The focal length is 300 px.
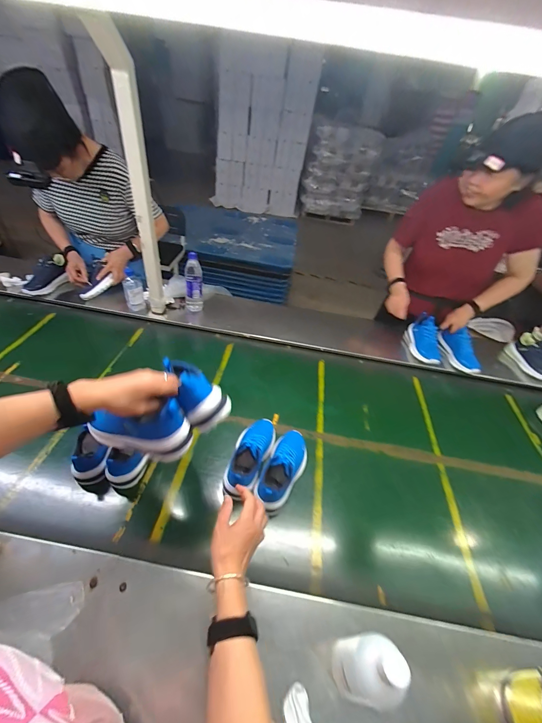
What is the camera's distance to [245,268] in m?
2.263

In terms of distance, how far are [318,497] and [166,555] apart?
0.389m

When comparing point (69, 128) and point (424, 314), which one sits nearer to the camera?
point (69, 128)

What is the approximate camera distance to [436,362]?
3.716 ft

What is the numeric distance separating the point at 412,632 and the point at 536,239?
125.3 cm

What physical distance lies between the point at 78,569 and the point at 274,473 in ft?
1.428

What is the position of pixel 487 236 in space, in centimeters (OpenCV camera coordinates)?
(76.0, -43.9, 109.0)

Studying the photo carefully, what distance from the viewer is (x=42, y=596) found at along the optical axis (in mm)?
505

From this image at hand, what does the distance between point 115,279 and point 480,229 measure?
1381 millimetres

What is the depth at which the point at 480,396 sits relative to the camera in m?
1.119

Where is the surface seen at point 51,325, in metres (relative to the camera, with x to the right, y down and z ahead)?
(-0.833, -0.132, 1.087)

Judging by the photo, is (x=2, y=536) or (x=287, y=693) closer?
(x=287, y=693)

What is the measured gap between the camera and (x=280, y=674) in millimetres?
479

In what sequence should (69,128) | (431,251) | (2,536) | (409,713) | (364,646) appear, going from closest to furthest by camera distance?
1. (364,646)
2. (409,713)
3. (2,536)
4. (69,128)
5. (431,251)

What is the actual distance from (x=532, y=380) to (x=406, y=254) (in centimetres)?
70.6

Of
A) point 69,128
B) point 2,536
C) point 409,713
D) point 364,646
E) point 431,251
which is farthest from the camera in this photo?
point 431,251

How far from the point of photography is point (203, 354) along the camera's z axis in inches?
42.88

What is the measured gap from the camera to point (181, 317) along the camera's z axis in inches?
48.12

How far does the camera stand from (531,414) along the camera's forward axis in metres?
1.094

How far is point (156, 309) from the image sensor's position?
3.817 feet

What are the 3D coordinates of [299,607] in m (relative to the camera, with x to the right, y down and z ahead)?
(0.052, 0.467, 0.546)

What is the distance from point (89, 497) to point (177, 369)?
45.1 centimetres
